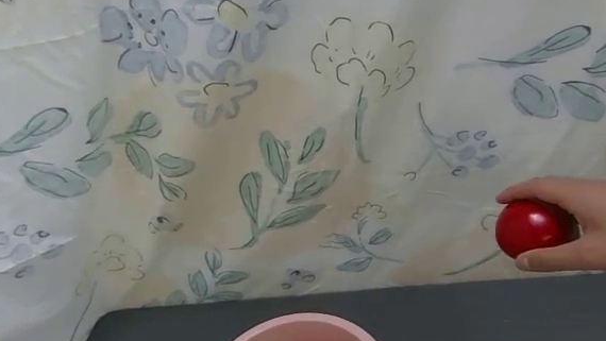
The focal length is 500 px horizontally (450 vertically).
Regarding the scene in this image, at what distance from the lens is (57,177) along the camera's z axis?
56.7 centimetres

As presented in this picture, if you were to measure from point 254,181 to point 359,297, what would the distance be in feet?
0.93

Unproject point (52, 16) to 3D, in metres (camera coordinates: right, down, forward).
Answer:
(-0.231, -0.159, 0.487)

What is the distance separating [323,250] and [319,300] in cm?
12.2

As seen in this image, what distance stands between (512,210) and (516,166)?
21.0 centimetres

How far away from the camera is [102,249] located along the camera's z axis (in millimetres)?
727

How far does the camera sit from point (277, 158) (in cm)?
62.1

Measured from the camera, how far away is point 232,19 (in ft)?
1.58

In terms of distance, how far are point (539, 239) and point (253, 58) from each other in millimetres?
336

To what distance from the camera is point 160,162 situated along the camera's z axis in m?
0.61

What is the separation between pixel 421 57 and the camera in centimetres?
53.3

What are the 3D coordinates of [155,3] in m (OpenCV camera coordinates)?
(-0.145, -0.184, 0.512)

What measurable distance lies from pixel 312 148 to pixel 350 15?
176 mm

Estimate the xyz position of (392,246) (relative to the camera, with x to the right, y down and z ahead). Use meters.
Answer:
(0.130, 0.122, 0.714)

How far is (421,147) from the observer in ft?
1.98

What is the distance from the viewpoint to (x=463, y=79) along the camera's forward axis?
0.55 meters

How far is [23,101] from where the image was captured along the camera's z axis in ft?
1.71

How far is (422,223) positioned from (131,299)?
47.5 centimetres
